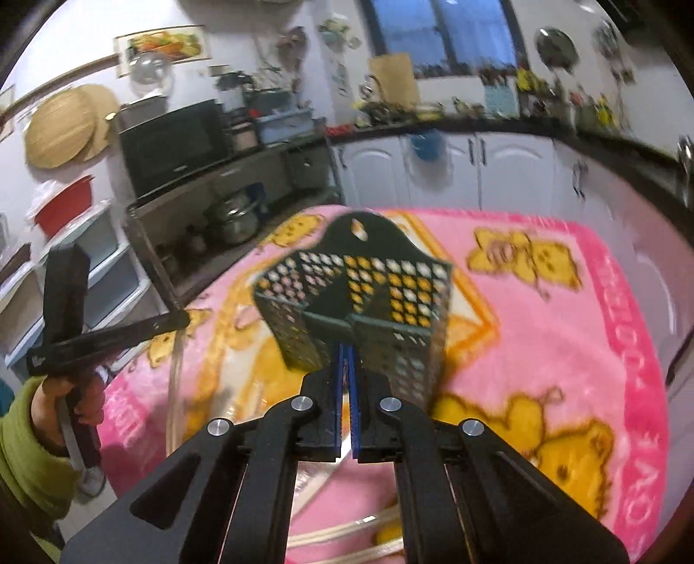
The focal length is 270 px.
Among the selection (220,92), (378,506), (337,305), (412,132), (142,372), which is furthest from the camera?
(412,132)

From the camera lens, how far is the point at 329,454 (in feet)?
0.219

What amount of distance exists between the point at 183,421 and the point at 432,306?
32.3 centimetres

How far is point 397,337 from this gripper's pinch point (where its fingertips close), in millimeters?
65

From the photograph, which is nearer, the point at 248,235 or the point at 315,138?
the point at 248,235

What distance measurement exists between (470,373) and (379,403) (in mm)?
207

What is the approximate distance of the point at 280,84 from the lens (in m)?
1.427

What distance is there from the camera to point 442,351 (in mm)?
232

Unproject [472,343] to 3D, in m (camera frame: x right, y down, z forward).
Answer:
(0.145, 0.067, 0.272)

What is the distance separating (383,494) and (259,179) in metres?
1.674

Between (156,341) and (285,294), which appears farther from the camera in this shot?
(156,341)

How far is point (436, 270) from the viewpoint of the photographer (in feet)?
0.712

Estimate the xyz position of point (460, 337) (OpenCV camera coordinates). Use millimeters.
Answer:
(136, 61, 286)

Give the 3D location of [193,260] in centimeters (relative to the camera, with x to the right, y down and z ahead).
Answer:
(-68.9, -11.4, 107.6)

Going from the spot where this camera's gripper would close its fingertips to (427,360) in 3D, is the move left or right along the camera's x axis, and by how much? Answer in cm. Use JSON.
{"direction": "right", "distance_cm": 5.9}

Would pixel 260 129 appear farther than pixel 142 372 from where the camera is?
Yes

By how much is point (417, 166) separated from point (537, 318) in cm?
124.1

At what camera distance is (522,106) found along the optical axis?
3.561 feet

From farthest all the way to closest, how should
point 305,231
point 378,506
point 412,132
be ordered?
point 412,132 → point 305,231 → point 378,506

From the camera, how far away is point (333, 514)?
15.9 cm

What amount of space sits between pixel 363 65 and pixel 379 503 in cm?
223.5

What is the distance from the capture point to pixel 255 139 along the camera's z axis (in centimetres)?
102.2

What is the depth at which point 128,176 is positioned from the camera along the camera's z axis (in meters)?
0.611

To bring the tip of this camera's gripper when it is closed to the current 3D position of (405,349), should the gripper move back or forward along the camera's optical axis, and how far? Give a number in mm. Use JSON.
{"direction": "forward", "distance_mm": 56}

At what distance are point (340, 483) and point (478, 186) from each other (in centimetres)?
140.4

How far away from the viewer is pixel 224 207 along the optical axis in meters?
1.007

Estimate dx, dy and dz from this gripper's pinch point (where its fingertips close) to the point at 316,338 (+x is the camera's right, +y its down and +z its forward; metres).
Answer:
(-0.027, 0.012, 0.109)
